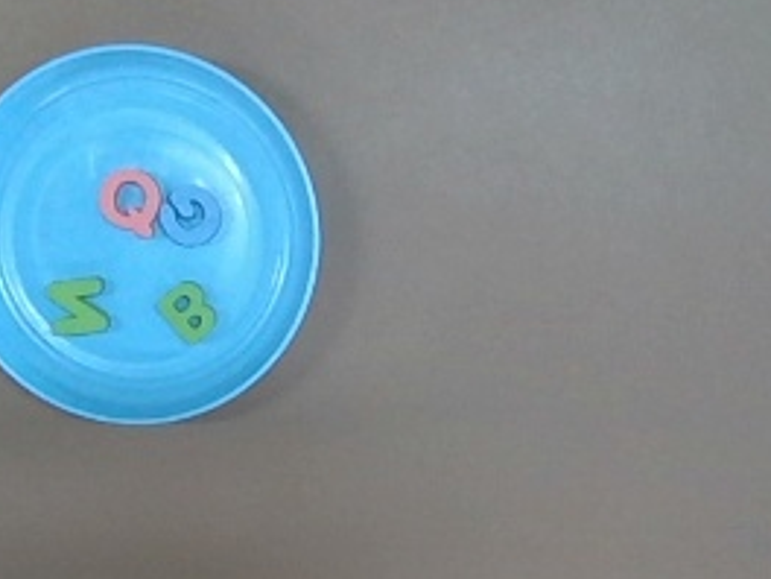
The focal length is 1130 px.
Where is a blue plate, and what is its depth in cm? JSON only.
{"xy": [24, 349], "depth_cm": 61.5}
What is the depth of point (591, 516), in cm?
64.0
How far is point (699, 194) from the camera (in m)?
0.607
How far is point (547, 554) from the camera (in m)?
0.645
